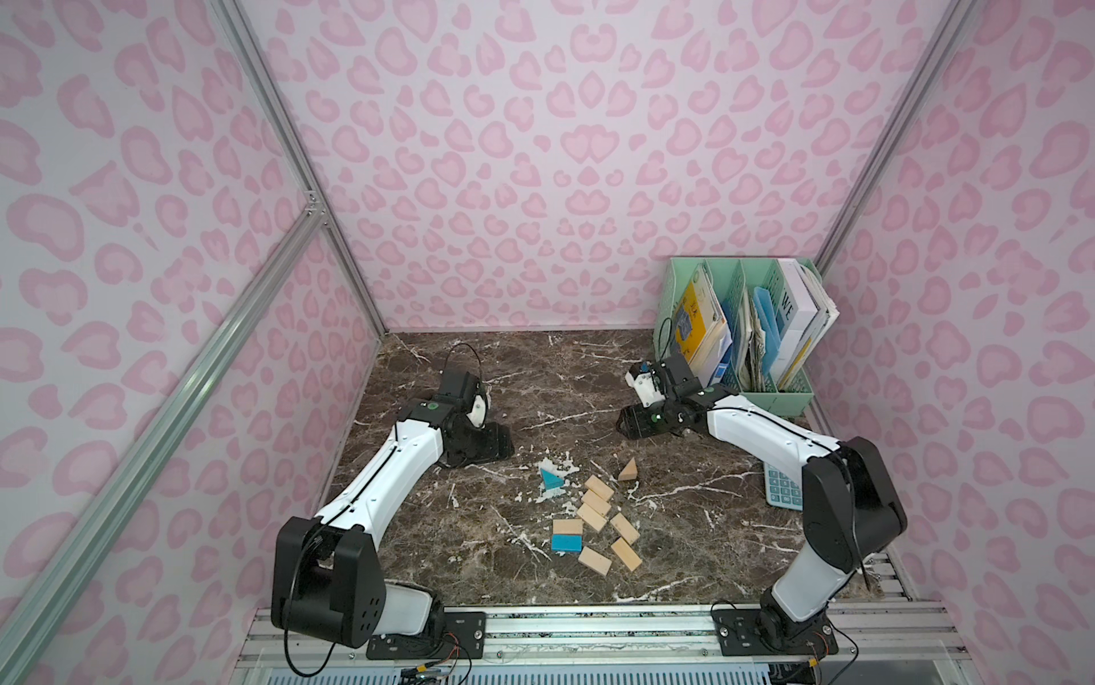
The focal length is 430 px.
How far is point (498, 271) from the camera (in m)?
1.126
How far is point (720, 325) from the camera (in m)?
0.892
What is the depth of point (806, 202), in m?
0.982
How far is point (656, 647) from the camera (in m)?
0.739
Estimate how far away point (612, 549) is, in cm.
84.0
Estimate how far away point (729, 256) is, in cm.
110.1
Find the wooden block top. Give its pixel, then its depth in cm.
(594, 484), 92.2 cm
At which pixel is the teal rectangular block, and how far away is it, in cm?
(558, 543), 84.4 cm
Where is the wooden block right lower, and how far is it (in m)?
(631, 560), 0.824 m
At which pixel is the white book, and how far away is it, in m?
(810, 313), 0.903 m
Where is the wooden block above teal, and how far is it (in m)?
(562, 528), 0.864 m
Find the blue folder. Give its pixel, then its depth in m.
(765, 309), 0.922 m
